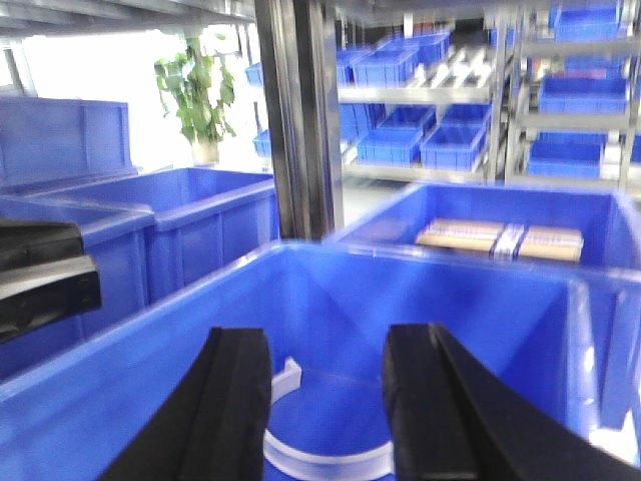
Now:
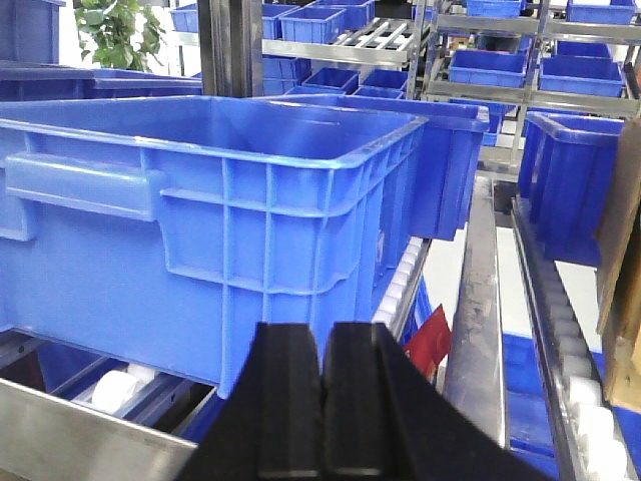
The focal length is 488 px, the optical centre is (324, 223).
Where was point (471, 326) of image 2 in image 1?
out of view
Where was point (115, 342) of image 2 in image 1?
out of view
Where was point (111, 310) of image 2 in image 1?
out of view
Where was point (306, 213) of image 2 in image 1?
out of view
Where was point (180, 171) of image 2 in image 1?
out of view
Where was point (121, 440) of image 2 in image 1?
out of view
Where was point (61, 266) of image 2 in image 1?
out of view
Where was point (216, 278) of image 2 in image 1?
out of view
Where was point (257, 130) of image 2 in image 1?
[345, 286]
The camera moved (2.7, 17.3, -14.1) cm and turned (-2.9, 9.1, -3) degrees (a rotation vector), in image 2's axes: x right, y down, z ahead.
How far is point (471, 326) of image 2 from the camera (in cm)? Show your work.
Match in image 1: out of view, so can't triangulate
Estimated depth ≈ 41.7 cm
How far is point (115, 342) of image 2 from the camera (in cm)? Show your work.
Match in image 1: out of view, so can't triangulate
Estimated depth ≈ 34.8 cm
